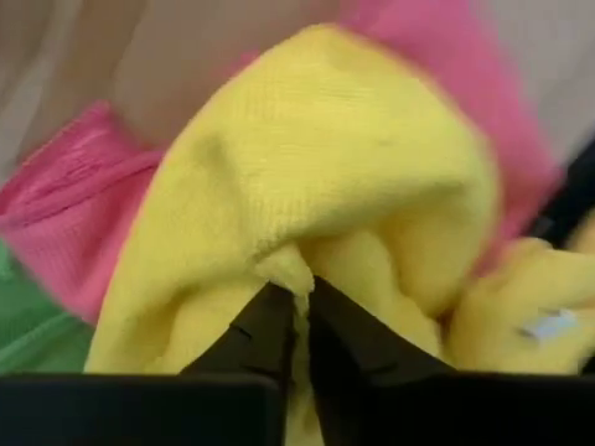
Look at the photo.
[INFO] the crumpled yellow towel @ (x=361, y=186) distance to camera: 10 cm
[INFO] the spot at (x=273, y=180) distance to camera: 10 cm
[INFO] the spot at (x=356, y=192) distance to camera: 10 cm
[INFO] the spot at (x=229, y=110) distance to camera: 10 cm
